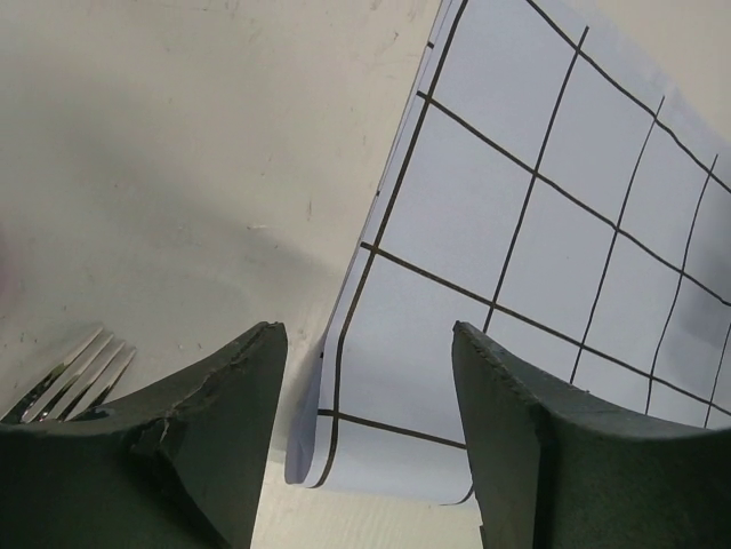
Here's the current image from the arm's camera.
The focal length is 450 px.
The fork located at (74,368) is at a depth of 6.5 inches.
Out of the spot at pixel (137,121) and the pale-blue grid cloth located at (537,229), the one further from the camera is the pale-blue grid cloth located at (537,229).
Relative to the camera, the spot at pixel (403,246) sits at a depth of 8.9 inches.
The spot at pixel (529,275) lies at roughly 10.4 inches from the camera.
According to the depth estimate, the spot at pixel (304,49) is 7.8 inches from the camera.
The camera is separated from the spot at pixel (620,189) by 11.8 inches.
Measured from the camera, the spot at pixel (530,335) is 10.5 inches away.
